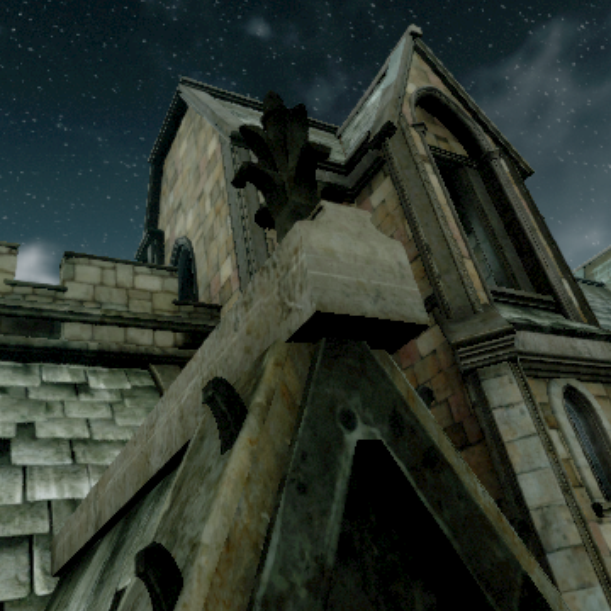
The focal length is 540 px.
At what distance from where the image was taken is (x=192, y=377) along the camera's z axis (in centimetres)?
242

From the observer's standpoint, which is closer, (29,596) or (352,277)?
(352,277)

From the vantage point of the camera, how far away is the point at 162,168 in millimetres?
16943

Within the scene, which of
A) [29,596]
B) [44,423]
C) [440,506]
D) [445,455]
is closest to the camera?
[440,506]

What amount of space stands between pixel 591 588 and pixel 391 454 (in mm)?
6844

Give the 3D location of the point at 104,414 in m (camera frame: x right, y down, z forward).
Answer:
(-3.02, 1.62, 8.10)

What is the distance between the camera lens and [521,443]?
7788 millimetres

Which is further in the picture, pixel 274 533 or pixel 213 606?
pixel 274 533

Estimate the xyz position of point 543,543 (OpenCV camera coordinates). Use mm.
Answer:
(3036, 3027, 7211)

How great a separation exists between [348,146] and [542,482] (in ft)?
30.6

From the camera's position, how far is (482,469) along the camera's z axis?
343 inches

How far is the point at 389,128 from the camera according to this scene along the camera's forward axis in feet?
36.5

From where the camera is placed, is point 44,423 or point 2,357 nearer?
point 44,423

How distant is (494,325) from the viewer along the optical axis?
8.33 meters

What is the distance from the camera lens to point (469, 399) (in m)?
9.08

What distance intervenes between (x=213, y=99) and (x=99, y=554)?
12873 millimetres

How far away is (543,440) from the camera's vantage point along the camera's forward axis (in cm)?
787

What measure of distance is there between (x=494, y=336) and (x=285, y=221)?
6.79 m

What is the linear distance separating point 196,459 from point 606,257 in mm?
38283

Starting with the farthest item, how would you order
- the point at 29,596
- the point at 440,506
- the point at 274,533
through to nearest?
the point at 29,596
the point at 440,506
the point at 274,533

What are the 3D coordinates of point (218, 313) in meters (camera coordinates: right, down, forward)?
(-1.84, 0.13, 11.29)

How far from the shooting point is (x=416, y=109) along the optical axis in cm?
1365

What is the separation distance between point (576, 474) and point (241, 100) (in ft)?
41.3
